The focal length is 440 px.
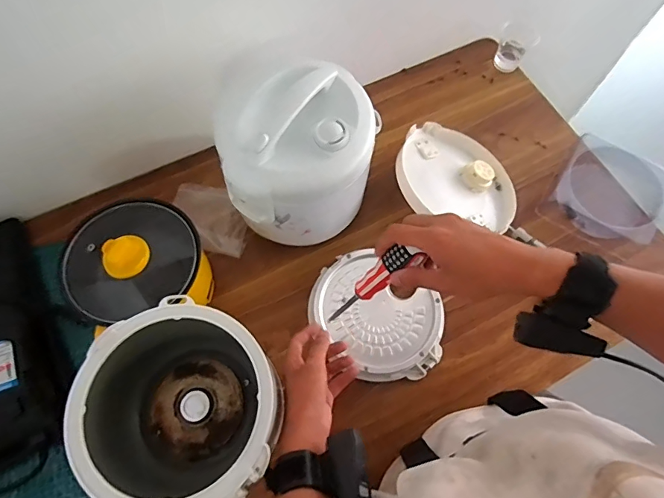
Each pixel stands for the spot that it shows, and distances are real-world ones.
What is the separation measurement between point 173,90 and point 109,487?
0.583 m

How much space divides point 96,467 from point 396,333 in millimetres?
398

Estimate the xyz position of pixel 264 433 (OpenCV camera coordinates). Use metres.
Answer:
(-0.068, 0.186, 0.440)

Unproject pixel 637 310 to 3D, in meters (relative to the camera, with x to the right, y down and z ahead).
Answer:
(0.249, 0.050, 0.356)

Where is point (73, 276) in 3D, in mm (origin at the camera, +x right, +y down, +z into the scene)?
(-327, 34, 554)

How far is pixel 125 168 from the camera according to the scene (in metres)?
0.708

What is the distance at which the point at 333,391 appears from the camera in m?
0.550

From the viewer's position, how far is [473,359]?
25.19 inches

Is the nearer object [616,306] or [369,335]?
[616,306]

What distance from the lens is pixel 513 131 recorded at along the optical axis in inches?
31.82

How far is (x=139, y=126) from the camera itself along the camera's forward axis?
706mm

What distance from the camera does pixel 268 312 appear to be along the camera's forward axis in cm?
65.8

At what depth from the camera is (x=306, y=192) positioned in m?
0.542

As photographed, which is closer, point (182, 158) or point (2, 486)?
point (2, 486)

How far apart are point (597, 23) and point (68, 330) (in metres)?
1.508

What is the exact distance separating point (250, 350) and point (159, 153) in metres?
0.431

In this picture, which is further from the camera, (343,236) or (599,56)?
(599,56)

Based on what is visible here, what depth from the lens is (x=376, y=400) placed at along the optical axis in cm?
61.0

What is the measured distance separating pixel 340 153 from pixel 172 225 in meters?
0.293

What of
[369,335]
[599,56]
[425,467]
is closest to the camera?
[425,467]

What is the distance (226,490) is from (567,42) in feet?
4.853

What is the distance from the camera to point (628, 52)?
1367 millimetres

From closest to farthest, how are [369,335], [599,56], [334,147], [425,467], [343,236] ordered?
1. [425,467]
2. [334,147]
3. [369,335]
4. [343,236]
5. [599,56]
